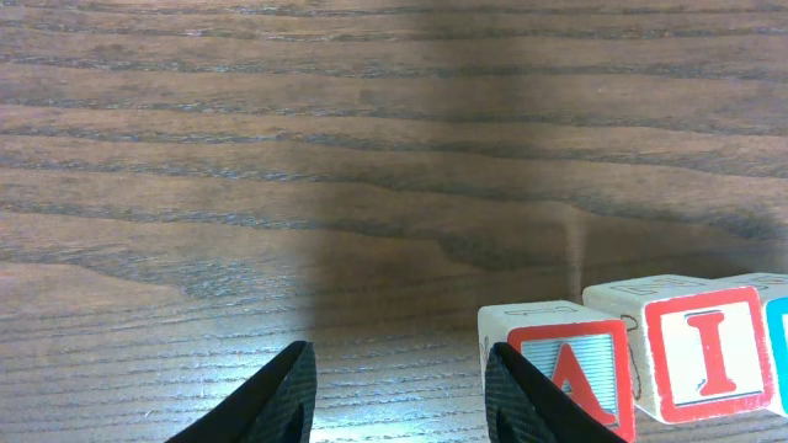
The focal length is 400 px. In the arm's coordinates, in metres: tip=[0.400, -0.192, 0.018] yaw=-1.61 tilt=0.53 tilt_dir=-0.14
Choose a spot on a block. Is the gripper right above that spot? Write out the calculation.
Block: at (568, 337)
Spot straight below the gripper: (388, 338)
Error right in the picture: about 0.041 m
Error up in the picture: about 0.007 m
Picture right, in the arm's axes = (cos(yaw), sin(yaw)) = (cos(-1.61), sin(-1.61)) = (-0.039, -0.999)
Picture up, in the arm's axes = (-sin(yaw), cos(yaw)) = (0.999, -0.039)
Move = error right * picture right + error up * picture up = 0.041 * (-0.039, -0.999) + 0.007 * (0.999, -0.039) = (0.005, -0.041) m
Goal = tip + move = (0.400, -0.192) + (0.005, -0.041) = (0.405, -0.233) m
Length of the move = sqrt(0.005^2 + (-0.041)^2) = 0.041 m
Lined up (within 0.02 m)? 0.041 >= 0.02, so no
